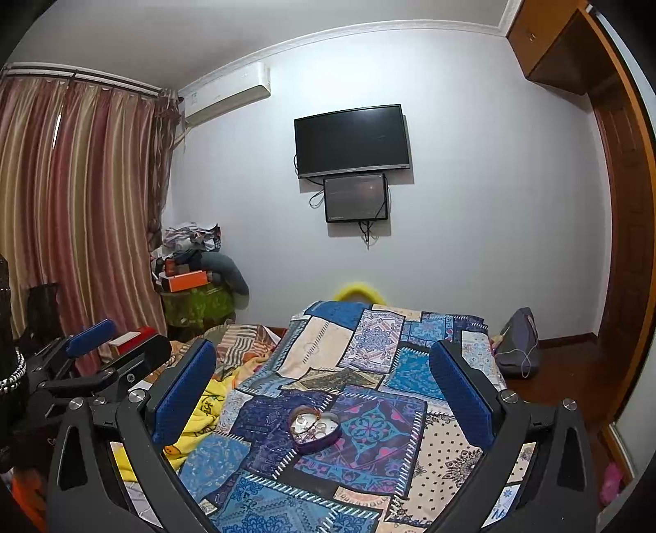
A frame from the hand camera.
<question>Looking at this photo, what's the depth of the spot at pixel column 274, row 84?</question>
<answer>The camera is 156.6 cm from the spot at pixel column 274, row 84.</answer>
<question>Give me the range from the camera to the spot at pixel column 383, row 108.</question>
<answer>132.5 cm from the camera.</answer>
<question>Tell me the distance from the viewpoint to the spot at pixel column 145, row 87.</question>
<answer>Close to 144.2 cm.</answer>
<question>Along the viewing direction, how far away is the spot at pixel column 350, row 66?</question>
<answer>The camera is 136.8 cm from the spot at pixel column 350, row 66.</answer>
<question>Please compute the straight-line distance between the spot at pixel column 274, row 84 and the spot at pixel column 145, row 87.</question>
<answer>Best guess: 129.3 cm.</answer>
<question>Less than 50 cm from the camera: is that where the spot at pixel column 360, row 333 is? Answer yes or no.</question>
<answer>no</answer>
